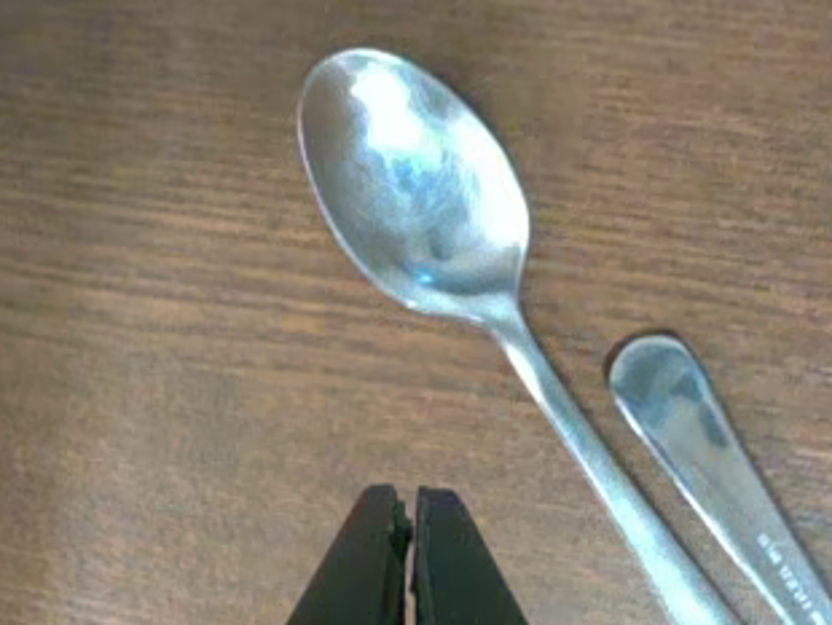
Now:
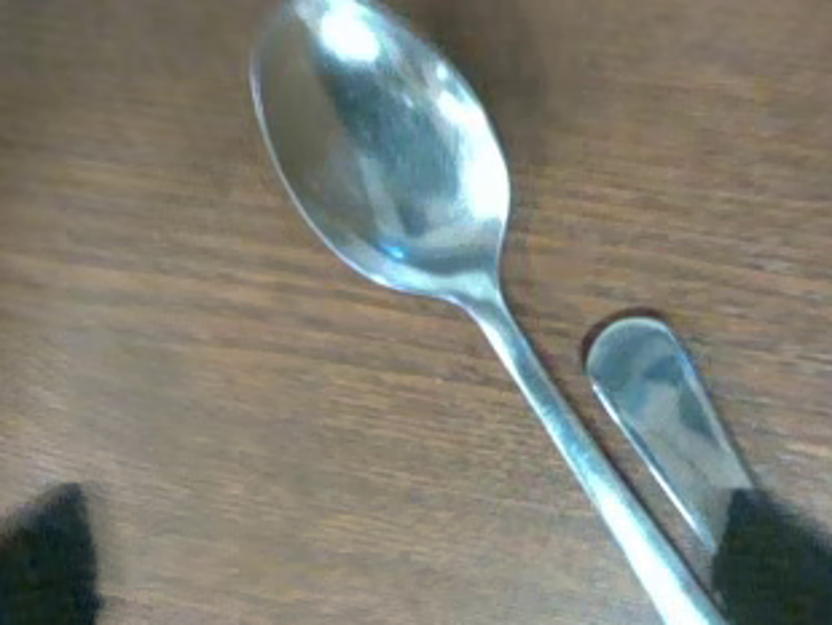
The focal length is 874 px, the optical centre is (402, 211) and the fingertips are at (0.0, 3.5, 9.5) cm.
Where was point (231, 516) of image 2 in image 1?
[290, 523]
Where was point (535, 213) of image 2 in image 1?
[556, 242]
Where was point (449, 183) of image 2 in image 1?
[472, 216]
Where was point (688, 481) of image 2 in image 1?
[705, 486]
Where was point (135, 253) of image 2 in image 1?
[196, 286]
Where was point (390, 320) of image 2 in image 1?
[429, 342]
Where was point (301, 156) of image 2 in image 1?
[342, 195]
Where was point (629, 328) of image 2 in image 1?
[647, 347]
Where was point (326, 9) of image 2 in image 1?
[364, 68]
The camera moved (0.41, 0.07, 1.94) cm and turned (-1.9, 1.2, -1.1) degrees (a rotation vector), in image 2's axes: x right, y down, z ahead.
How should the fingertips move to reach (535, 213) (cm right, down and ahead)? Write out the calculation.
Same point in image 1: (556, 242)
Lens distortion: small
With the camera's turn undone = (556, 242) rotated by (1.9, -1.2, 1.1) degrees = (537, 216)
Parallax in y = 216 - 213 = 3 px, too small to triangulate
Depth ~ 17.9 cm
Right of the camera = (x - centre x) * depth / focal length = (535 - 402) * 17.9 / 874 = 2.7 cm
Down from the camera = (y - centre y) * depth / focal length = (213 - 211) * 17.9 / 874 = 0.0 cm
From the fingertips = (right, down, depth) - fingertips = (2.7, 0.0, 17.9) - (0.0, 3.5, 9.5) = (2.7, -3.5, 8.4) cm
Between the fingers? no
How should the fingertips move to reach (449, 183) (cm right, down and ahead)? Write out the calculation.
Same point in image 1: (472, 216)
Lens distortion: small
With the camera's turn undone = (472, 216) rotated by (1.9, -1.2, 1.1) degrees = (454, 188)
Parallax in x = 454 - 449 = 5 px, too small to triangulate
Depth ~ 17.6 cm
Right of the camera = (x - centre x) * depth / focal length = (449 - 402) * 17.6 / 874 = 0.9 cm
Down from the camera = (y - centre y) * depth / focal length = (183 - 211) * 17.6 / 874 = -0.6 cm
From the fingertips = (right, down, depth) - fingertips = (0.9, -0.6, 17.6) - (0.0, 3.5, 9.5) = (0.9, -4.1, 8.1) cm
Between the fingers? no
